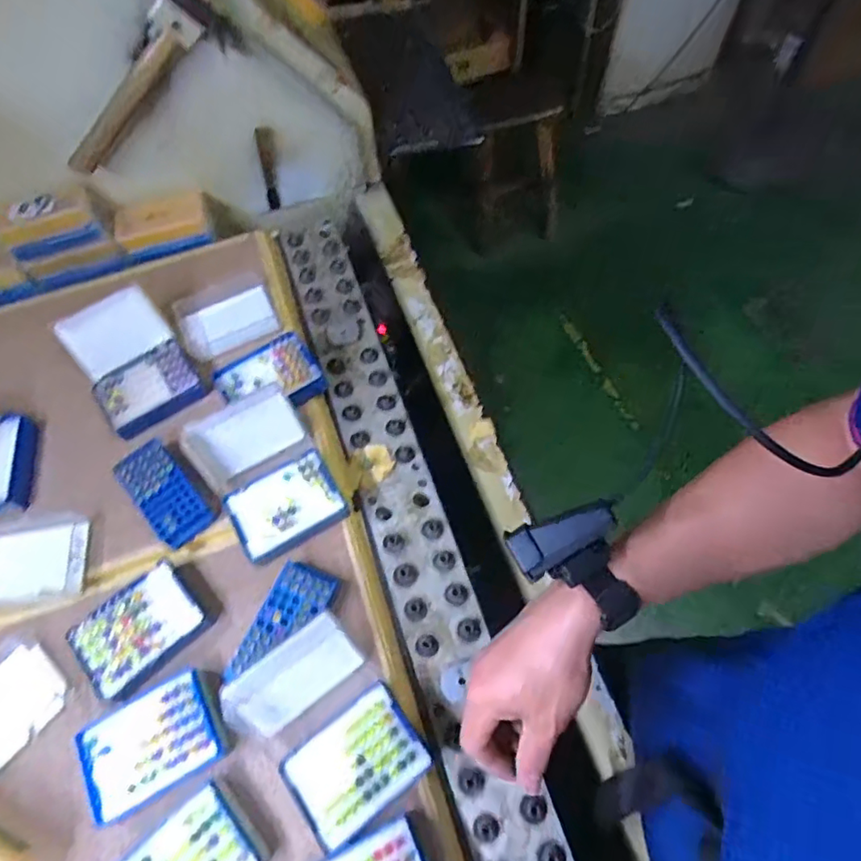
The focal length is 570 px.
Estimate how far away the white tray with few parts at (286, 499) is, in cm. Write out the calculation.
Endpoints: (237, 536), (335, 482)
Actual size ≈ 11.3 cm
Apparent size = √((335 - 237)² + (536 - 482)²) = 112 px
Distance = focal length · actual size / apparent size = 570 · 11.3 / 112 = 57.5 cm
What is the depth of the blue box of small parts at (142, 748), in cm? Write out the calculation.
Endpoints: (84, 785), (217, 703)
Actual size ≈ 13.4 cm
Apparent size = √((217 - 84)² + (785 - 703)²) = 156 px
Distance = focal length · actual size / apparent size = 570 · 13.4 / 156 = 49.0 cm
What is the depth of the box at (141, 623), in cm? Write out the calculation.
Endpoints: (87, 678), (198, 588)
Actual size ≈ 13.2 cm
Apparent size = √((198 - 87)² + (678 - 588)²) = 143 px
Distance = focal length · actual size / apparent size = 570 · 13.2 / 143 = 52.6 cm
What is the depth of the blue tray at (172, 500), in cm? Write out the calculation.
Endpoints: (137, 448), (199, 535)
Actual size ≈ 11.1 cm
Apparent size = √((199 - 137)² + (535 - 448)²) = 107 px
Distance = focal length · actual size / apparent size = 570 · 11.1 / 107 = 59.1 cm
